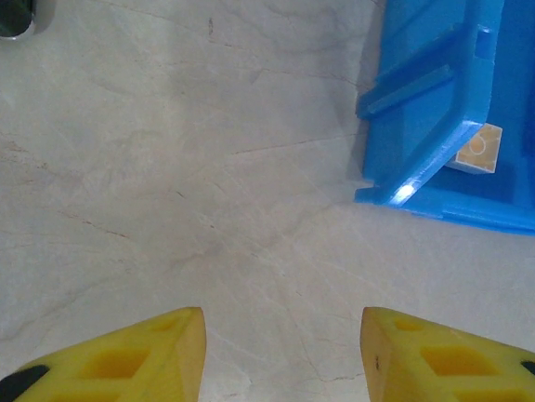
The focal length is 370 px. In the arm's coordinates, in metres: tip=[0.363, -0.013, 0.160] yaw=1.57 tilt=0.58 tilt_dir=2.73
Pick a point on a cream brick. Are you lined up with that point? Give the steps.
Cream brick: at (478, 146)
Where the gripper would land: (225, 262)
Error right in the image: about 0.166 m
Error up in the image: about 0.074 m
Image right, in the arm's axes = (cos(yaw), sin(yaw)) = (cos(1.57), sin(1.57)) = (0.001, 1.000)
Image up, in the arm's axes = (-sin(yaw), cos(yaw)) = (-1.000, 0.001)
Move = error right * image right + error up * image up = 0.166 * (0.001, 1.000) + 0.074 * (-1.000, 0.001) = (-0.074, 0.166) m
New position = tip + move = (0.363, -0.013) + (-0.074, 0.166) = (0.289, 0.153) m
Length of the move = sqrt((-0.074)^2 + 0.166^2) = 0.182 m
Lined up (within 0.02 m)? 0.182 >= 0.02, so no
